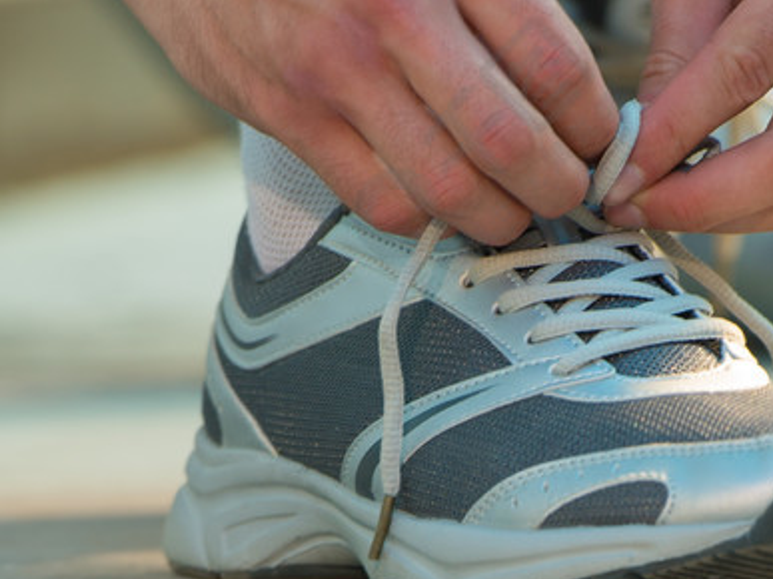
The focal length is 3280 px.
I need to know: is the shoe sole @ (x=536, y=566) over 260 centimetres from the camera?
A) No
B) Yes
A)
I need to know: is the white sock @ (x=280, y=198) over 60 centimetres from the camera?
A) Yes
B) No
A)
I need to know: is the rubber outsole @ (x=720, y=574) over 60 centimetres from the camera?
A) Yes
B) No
A)
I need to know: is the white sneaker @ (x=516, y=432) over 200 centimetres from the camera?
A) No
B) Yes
A)
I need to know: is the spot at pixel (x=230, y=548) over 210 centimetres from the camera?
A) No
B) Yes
A)
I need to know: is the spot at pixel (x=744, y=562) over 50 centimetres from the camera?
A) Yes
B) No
A)
